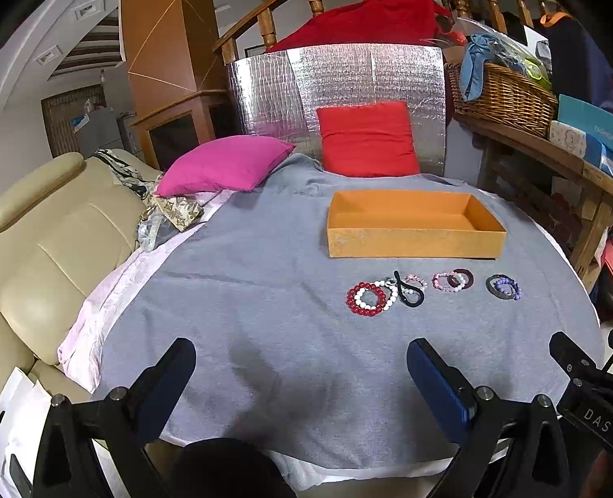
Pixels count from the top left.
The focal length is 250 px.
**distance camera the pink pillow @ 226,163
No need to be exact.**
66 centimetres

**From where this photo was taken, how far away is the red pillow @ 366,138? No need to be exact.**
95 centimetres

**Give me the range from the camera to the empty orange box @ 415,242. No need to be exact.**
42 centimetres

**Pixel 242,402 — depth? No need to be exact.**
26 centimetres

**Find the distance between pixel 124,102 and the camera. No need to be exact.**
280 centimetres

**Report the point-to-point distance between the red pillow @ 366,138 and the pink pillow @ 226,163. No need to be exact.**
60 centimetres

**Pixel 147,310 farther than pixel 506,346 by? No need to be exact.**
17 centimetres

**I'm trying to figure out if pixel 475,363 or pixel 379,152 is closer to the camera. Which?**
pixel 475,363

